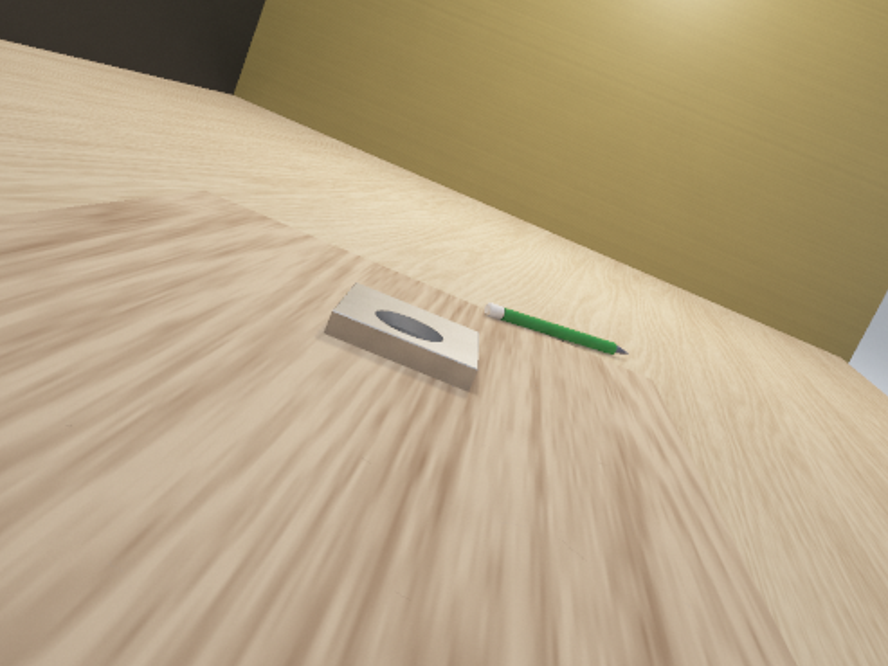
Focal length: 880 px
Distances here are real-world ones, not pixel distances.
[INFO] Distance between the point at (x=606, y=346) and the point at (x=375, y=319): 22.8 cm
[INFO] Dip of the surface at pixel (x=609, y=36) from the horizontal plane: 90 deg
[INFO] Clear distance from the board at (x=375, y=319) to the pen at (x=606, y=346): 9.6 cm
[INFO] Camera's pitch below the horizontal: 13 deg
